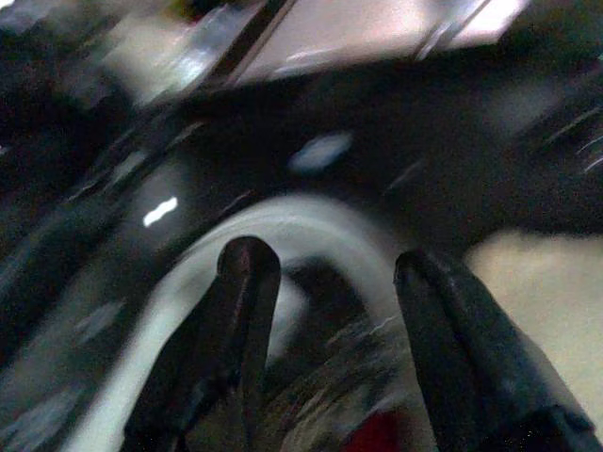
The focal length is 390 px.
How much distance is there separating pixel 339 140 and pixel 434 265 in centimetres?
27.3

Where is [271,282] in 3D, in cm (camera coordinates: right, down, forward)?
(-0.8, 1.4, 9.7)

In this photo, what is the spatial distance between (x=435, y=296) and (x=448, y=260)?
1.1 cm

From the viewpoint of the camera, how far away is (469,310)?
68 mm

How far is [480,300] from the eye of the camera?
0.230 ft

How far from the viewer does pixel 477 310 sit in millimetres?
68

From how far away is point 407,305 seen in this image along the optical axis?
9.9 centimetres

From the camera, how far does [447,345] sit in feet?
0.23

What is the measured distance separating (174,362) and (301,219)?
0.33 m

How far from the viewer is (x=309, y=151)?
1.204 ft

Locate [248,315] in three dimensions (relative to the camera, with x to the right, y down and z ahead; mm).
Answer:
(-10, 17, 71)

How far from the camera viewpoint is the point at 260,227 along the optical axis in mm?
415

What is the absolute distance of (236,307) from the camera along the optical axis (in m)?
0.07

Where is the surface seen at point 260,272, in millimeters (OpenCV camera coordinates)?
(-10, 11, 87)

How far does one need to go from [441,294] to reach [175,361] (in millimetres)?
50

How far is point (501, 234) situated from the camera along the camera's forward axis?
229mm
